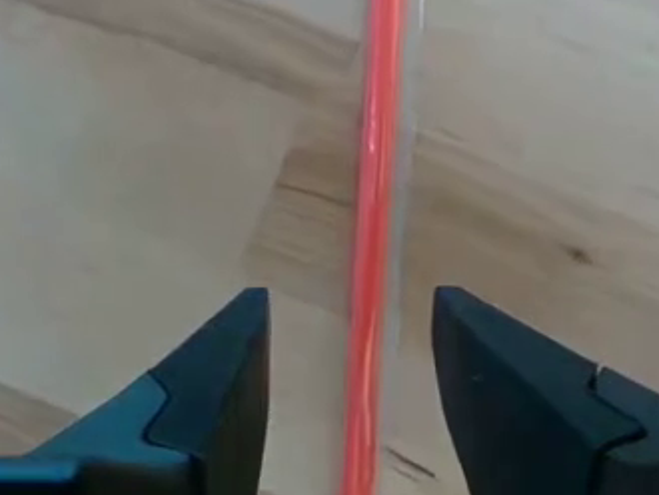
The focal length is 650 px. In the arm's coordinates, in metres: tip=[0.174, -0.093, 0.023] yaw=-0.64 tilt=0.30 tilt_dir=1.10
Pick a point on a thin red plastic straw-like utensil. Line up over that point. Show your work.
Thin red plastic straw-like utensil: pixel (372, 156)
Spot straight below the gripper: (364, 287)
Error right in the image ≈ 0.001 m
Error up in the image ≈ 0.029 m
Image right, in the arm's axes = (cos(yaw), sin(yaw)) = (cos(-0.64), sin(-0.64)) = (0.802, -0.597)
Image up, in the arm's axes = (-sin(yaw), cos(yaw)) = (0.597, 0.802)
Move = error right × image right + error up × image up = 0.001 × (0.802, -0.597) + 0.029 × (0.597, 0.802) = (0.018, 0.023) m
New position = tip + move = (0.174, -0.093) + (0.018, 0.023) = (0.192, -0.070) m
Distance to move = √(0.018² + 0.023²) = 0.029 m
Lined up before moving (within 0.02 m)? 0.029 ≥ 0.02, so no
